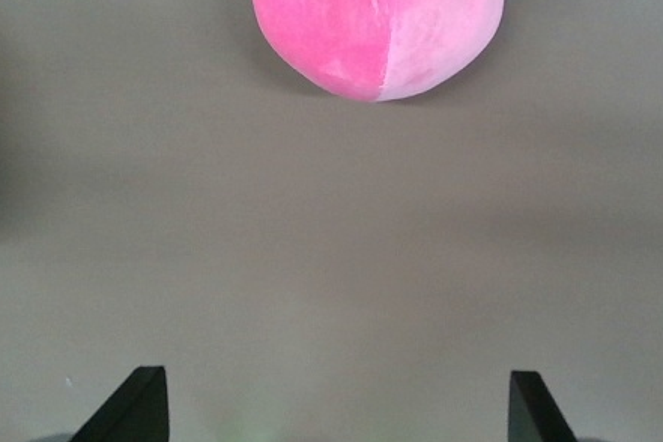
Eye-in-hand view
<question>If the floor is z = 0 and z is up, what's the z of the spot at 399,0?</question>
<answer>14.8 cm</answer>
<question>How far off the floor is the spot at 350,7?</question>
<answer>13.9 cm</answer>
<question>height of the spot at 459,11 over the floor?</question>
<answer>12.0 cm</answer>
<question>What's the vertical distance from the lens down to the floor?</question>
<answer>52.8 cm</answer>
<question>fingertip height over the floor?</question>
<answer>39.4 cm</answer>
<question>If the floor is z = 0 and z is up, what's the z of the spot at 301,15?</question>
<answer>11.9 cm</answer>
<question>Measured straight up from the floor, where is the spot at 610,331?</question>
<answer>0.0 cm</answer>
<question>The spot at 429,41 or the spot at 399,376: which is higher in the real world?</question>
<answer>The spot at 429,41</answer>
